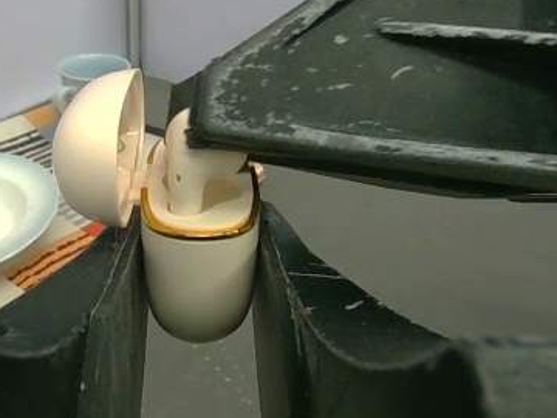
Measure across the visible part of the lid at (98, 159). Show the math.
True size ≈ 2.7 cm
Endpoints: (98, 79), (98, 220)
Size in the image = 220 − 79 = 141 px
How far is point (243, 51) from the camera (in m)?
0.10
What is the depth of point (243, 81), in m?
0.10
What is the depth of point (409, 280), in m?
0.54
